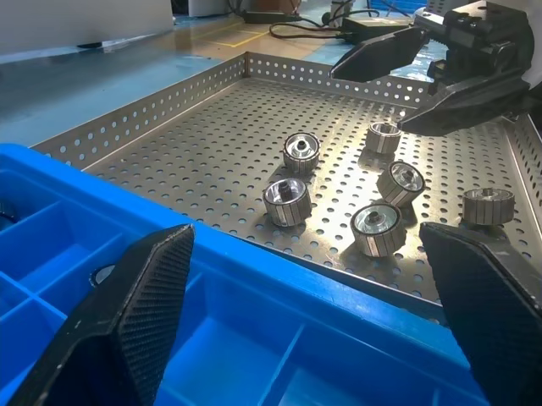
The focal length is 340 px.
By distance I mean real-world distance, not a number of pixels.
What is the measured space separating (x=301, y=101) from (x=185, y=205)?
28.9cm

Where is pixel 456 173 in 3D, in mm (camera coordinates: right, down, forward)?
(193, -33, 341)

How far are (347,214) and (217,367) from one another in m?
0.165

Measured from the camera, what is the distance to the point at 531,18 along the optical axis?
7.45 inches

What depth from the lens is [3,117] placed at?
42.3 centimetres

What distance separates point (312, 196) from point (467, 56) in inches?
6.08

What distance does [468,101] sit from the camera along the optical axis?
0.189m

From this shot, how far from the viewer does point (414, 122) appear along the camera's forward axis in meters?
0.195

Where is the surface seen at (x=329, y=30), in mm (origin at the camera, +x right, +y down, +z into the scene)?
(158, -476, 887)

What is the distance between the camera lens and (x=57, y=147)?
0.300 m

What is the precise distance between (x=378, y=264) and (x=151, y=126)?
12.05 inches

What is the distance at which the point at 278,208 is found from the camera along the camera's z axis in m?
0.255

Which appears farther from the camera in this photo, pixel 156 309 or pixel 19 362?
pixel 19 362

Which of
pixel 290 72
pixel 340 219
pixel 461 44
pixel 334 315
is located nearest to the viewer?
pixel 334 315

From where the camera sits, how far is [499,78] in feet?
0.637

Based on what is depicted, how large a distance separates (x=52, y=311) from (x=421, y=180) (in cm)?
27.8

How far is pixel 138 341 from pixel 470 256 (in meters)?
0.075

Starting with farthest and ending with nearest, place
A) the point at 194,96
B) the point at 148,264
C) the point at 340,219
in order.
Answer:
the point at 194,96, the point at 340,219, the point at 148,264

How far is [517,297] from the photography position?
6.2cm

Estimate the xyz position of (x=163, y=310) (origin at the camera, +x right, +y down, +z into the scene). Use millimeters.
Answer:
(-25, 25, 77)

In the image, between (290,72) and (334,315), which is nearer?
(334,315)

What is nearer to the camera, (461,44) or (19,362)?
(19,362)

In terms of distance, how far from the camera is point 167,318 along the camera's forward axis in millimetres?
79
